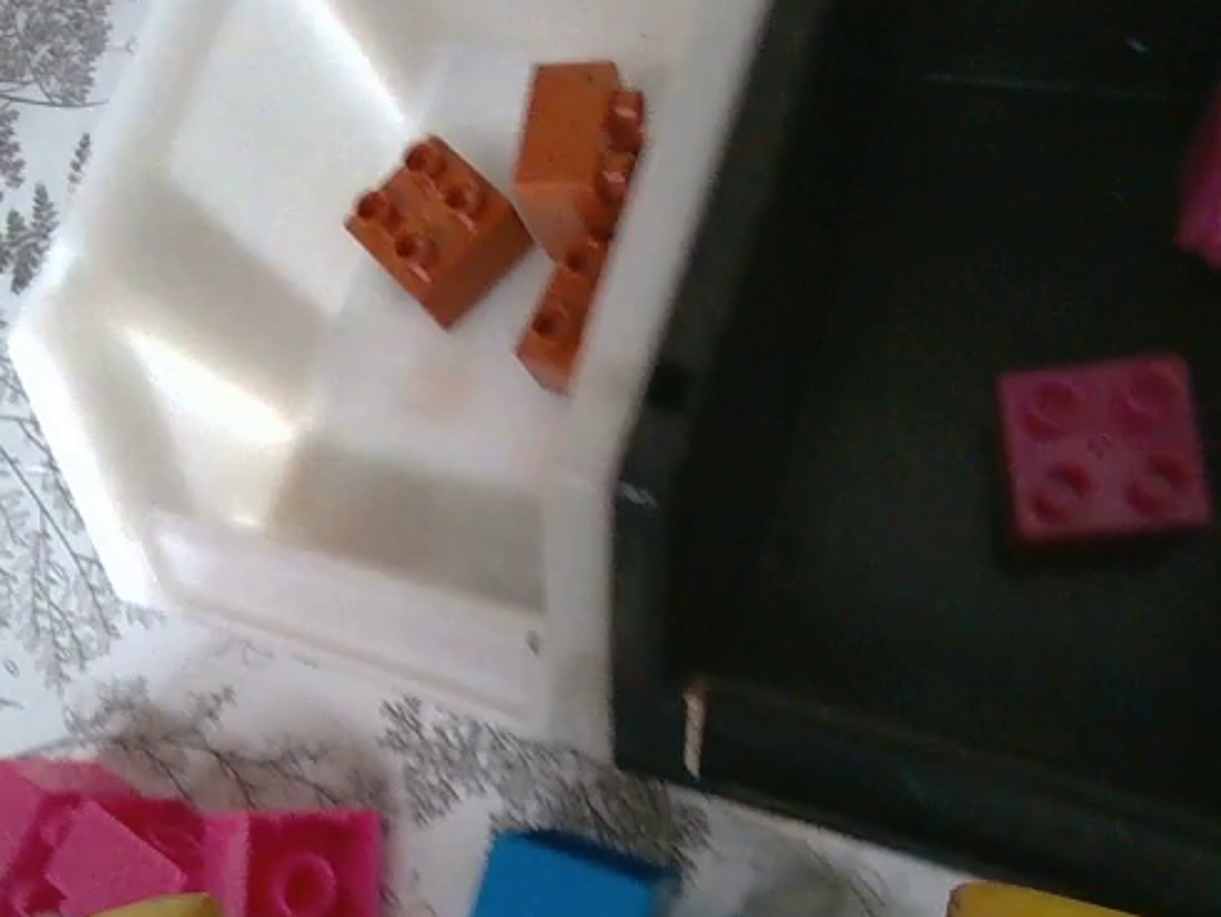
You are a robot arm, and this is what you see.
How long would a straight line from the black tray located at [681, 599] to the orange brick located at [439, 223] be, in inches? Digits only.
5
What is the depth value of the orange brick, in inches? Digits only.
9
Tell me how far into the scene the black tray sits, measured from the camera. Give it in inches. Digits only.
6
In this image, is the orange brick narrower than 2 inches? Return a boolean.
true
